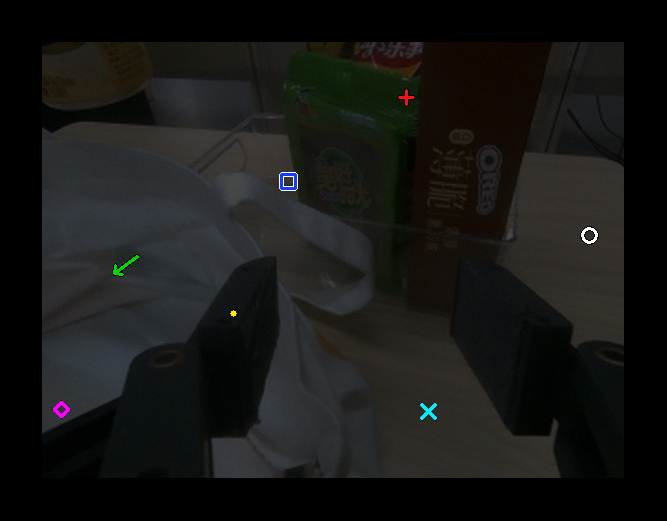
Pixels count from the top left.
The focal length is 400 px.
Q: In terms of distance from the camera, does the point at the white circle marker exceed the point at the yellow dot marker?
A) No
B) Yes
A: B)
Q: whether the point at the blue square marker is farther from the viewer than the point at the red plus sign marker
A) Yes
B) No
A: A)
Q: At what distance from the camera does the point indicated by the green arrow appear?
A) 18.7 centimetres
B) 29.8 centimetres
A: B)
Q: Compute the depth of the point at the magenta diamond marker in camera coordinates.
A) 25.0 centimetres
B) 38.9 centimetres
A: A)
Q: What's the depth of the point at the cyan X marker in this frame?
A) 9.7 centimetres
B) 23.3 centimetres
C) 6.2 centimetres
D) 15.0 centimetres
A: B)
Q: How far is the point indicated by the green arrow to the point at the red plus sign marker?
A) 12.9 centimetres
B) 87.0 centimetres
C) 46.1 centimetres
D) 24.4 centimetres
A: D)
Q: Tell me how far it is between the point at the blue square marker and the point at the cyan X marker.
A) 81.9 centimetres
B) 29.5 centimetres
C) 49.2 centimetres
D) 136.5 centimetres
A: B)
